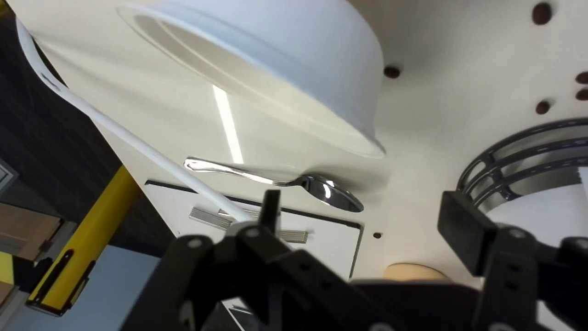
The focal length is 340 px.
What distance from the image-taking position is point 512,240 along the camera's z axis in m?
0.114

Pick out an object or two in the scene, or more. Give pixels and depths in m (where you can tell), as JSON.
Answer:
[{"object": "shiny metal spoon", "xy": [328, 191], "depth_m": 0.356}, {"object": "tilted round white bowl", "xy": [321, 69]}]

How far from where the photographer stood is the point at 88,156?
1873mm

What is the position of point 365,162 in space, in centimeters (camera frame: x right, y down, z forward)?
(7.0, -0.6, 33.9)

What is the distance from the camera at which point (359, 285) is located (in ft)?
0.309

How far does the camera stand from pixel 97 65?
1.022 feet

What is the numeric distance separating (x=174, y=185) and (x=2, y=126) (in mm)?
1990

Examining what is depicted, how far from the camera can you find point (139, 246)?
116.68 inches

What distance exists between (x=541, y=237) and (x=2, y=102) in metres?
2.163

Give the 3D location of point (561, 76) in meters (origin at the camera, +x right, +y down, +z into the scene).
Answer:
(0.171, -0.059, 0.218)

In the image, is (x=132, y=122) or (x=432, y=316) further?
(x=132, y=122)

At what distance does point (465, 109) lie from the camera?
25.9cm

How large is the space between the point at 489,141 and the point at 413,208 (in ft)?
0.427

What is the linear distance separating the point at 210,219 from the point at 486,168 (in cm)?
35.9

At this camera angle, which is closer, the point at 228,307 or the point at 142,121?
the point at 142,121

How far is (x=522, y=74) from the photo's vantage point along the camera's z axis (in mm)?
225

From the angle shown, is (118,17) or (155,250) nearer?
(118,17)

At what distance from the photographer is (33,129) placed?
5.851 feet
